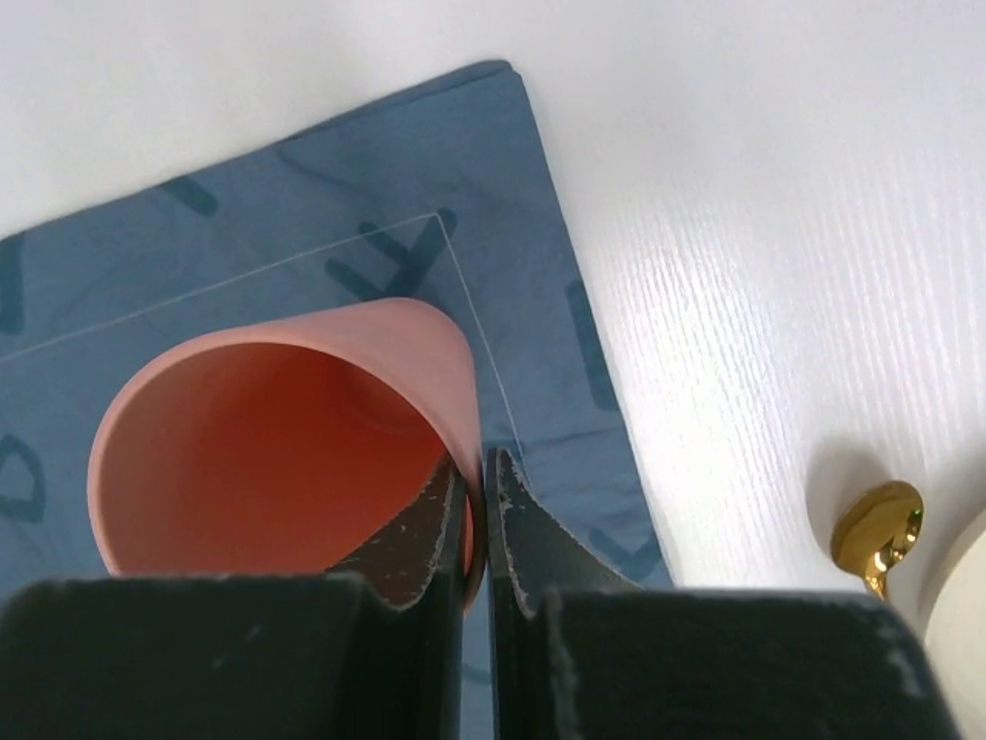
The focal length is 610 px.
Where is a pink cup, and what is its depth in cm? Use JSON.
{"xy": [265, 446], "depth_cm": 19.1}
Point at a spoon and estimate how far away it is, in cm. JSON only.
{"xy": [874, 535], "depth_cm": 26.9}
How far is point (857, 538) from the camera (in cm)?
26.9
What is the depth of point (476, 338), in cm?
27.1
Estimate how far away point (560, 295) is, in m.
0.27
